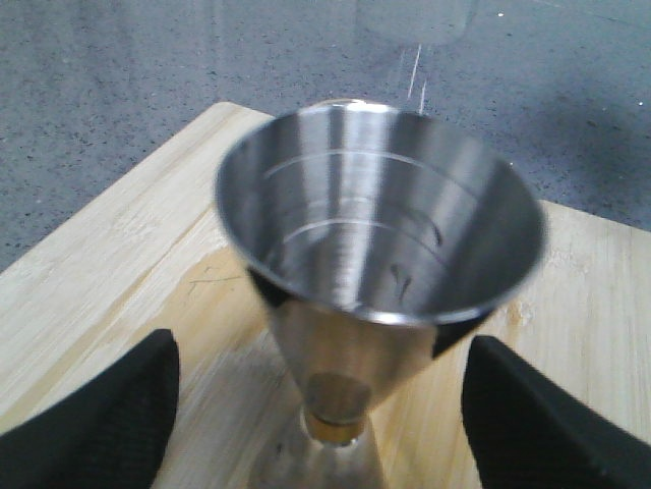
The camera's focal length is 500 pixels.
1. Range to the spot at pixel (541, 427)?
8.1 cm
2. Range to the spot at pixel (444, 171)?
10.3 cm
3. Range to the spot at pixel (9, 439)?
6.9 cm
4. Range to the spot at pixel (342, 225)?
11.5 cm
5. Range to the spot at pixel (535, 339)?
20.1 cm
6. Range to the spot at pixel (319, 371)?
8.7 cm
